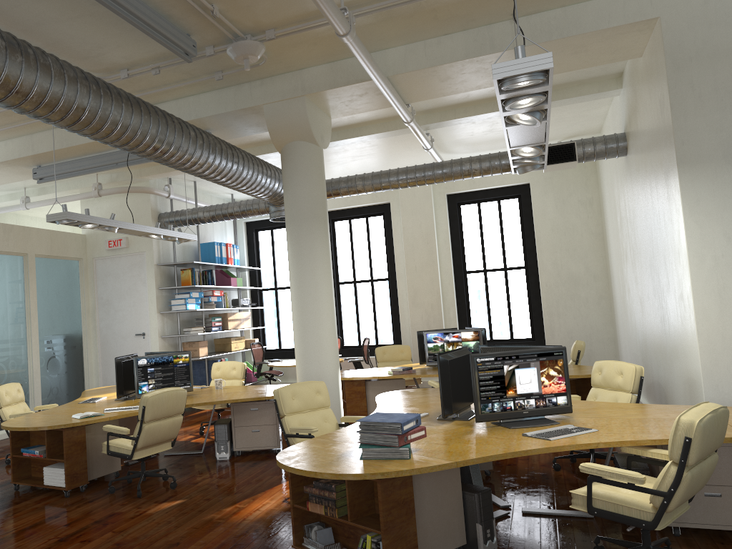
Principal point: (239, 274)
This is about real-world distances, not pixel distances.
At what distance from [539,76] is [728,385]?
3825mm

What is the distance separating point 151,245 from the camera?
38.7 feet

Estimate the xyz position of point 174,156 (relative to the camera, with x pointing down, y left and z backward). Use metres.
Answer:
(-1.20, 0.67, -6.47)

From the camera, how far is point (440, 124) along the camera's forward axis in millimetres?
9223

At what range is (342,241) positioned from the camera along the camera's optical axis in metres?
20.5

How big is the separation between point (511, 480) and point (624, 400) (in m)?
1.27

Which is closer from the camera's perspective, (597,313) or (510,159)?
(510,159)

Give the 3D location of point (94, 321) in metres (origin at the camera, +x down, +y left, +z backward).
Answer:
(0.91, 2.81, -12.30)

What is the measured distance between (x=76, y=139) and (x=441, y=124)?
522 centimetres

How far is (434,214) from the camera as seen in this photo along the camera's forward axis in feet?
42.9

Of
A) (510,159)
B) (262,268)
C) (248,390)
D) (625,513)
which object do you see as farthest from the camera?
(262,268)

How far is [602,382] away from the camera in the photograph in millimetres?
6217

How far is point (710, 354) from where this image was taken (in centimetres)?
549

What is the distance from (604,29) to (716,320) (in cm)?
282

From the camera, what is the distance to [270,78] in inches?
290

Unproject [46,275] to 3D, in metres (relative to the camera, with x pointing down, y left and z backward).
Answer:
(0.02, 3.49, -11.46)

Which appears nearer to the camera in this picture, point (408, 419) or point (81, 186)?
point (408, 419)

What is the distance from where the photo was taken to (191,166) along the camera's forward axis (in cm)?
689

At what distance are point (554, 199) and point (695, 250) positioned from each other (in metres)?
7.14

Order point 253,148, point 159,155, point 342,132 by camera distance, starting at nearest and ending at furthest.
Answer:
point 159,155 → point 342,132 → point 253,148

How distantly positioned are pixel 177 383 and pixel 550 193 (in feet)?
28.2

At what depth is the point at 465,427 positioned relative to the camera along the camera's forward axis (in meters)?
4.78

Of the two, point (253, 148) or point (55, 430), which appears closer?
point (55, 430)
